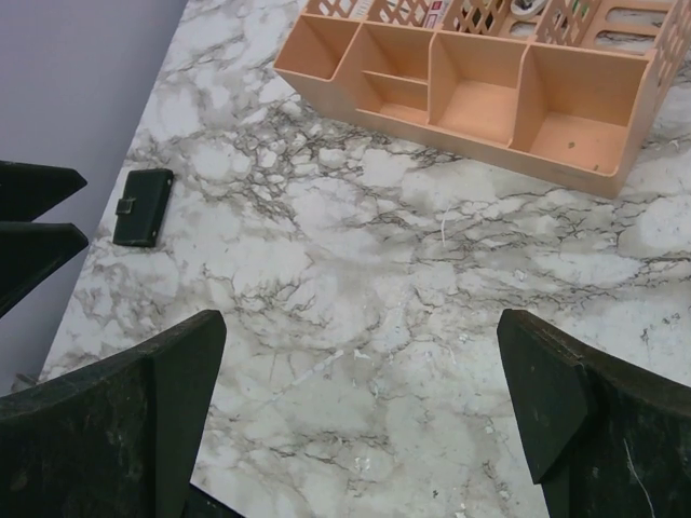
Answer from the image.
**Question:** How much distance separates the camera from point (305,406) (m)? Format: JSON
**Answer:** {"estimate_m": 0.441}

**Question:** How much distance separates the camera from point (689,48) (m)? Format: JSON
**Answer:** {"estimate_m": 0.347}

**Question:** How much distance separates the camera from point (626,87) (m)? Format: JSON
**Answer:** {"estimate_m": 0.310}

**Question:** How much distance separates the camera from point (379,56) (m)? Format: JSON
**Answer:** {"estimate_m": 0.441}

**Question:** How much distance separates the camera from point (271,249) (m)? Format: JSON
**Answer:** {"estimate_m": 0.518}

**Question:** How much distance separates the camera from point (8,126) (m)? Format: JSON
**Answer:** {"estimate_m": 0.641}

